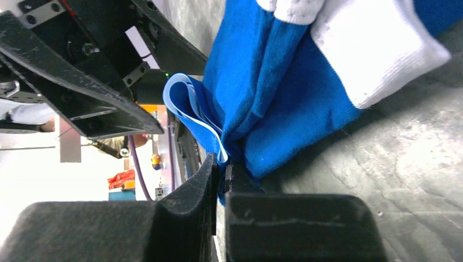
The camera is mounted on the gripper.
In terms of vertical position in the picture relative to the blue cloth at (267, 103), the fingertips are further down.
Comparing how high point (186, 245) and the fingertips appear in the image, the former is lower.
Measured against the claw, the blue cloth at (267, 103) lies right.
